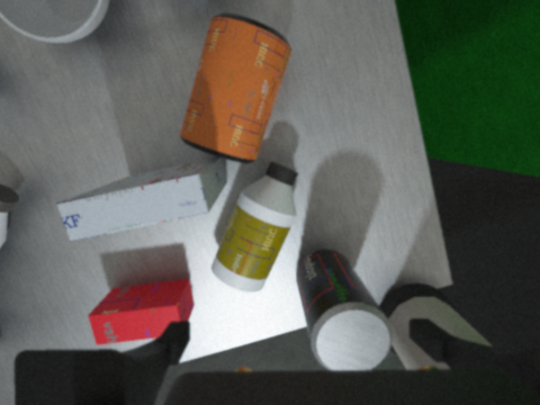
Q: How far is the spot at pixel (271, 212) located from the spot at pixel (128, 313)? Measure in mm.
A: 177
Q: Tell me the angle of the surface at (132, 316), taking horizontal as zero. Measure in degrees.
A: 2
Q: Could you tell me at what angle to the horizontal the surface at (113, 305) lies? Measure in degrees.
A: 90
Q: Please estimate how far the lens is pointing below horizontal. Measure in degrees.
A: 77
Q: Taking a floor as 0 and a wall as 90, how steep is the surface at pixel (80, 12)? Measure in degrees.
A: 1
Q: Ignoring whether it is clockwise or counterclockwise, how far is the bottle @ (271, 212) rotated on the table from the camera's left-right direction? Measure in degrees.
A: 67
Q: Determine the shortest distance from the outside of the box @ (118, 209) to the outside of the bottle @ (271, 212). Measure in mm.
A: 17
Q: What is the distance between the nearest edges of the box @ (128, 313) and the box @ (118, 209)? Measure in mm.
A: 99
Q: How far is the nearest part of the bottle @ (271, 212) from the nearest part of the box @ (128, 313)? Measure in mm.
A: 43
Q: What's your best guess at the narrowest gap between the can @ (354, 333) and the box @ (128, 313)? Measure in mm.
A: 123
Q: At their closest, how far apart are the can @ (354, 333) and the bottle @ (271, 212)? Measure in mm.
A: 32
